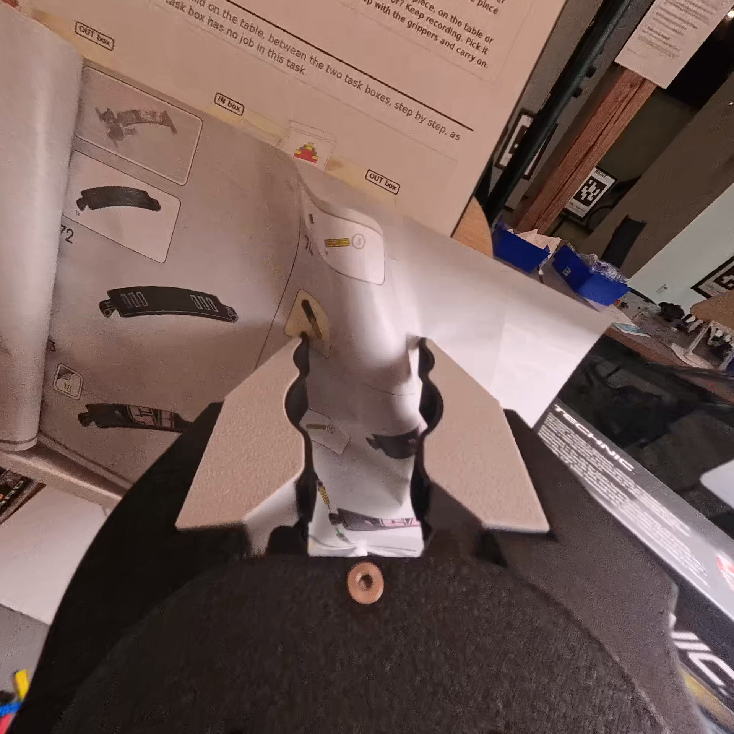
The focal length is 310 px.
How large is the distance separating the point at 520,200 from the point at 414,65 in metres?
2.406

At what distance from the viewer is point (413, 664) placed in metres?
0.041

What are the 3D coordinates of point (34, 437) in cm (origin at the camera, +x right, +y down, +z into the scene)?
(-18.4, 3.9, 17.1)

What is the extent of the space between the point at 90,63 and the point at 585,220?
4614 millimetres

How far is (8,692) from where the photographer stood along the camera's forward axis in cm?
21.3

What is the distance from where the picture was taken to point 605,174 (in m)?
2.186

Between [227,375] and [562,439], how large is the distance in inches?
7.87

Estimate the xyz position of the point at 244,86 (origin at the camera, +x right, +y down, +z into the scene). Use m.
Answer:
(-0.050, -0.114, 0.125)

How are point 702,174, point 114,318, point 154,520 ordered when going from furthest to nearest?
point 702,174
point 114,318
point 154,520

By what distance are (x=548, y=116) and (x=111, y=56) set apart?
35.04 inches

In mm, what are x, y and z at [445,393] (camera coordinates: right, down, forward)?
(25, 8, 98)

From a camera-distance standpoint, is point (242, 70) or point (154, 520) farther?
point (242, 70)

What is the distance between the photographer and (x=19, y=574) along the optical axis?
0.250 meters

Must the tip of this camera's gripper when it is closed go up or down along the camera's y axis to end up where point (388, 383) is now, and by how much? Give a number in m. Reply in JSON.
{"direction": "down", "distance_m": 0.022}

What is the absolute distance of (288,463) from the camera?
0.074 m

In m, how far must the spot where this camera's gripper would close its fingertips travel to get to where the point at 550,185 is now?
2.247

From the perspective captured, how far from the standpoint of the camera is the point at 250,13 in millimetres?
120

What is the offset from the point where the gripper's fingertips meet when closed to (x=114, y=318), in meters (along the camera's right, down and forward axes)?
(-0.121, -0.009, -0.005)

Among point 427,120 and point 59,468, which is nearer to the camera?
point 427,120

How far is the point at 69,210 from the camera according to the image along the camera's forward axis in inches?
5.35

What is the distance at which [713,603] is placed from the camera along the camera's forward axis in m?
0.152

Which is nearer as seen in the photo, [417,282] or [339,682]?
[339,682]

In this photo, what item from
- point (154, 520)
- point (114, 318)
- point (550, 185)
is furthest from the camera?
point (550, 185)

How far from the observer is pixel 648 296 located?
3104 millimetres

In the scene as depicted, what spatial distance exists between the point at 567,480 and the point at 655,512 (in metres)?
0.171

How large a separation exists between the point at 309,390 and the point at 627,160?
5262mm

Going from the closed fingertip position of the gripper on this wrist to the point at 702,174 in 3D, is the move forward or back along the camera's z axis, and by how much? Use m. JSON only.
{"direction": "forward", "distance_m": 2.744}
